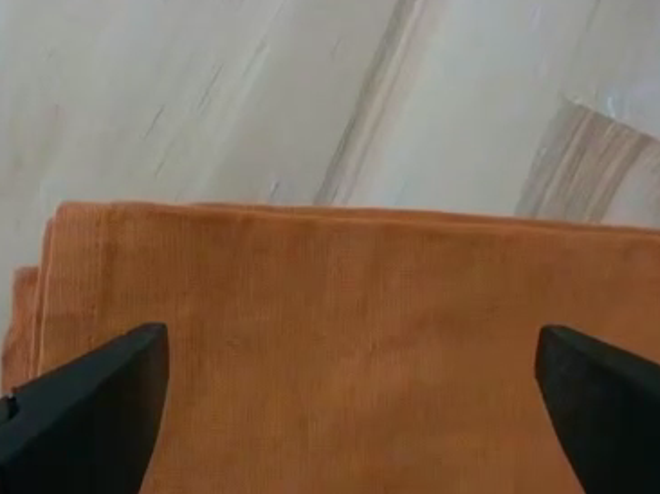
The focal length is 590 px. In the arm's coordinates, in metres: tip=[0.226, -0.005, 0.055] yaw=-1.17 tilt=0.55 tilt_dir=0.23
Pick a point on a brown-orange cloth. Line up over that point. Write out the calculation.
Brown-orange cloth: pixel (359, 446)
Where the gripper would land: (321, 353)
Gap right in the picture: about 0.011 m
Gap up in the picture: about -0.024 m
Picture right, in the arm's axes = (cos(yaw), sin(yaw)) = (cos(-1.17), sin(-1.17)) = (0.390, -0.921)
Picture up, in the arm's axes = (-sin(yaw), cos(yaw)) = (0.921, 0.390)
Move = gap right * picture right + gap up * picture up = 0.011 * (0.390, -0.921) + (-0.024) * (0.921, 0.390) = (-0.018, -0.019) m
Target = tip + move = (0.226, -0.005) + (-0.018, -0.019) = (0.208, -0.024) m
Distance to move = sqrt((-0.018)^2 + (-0.019)^2) = 0.026 m
Already lined up (within 0.02 m)? 0.026 >= 0.02, so no
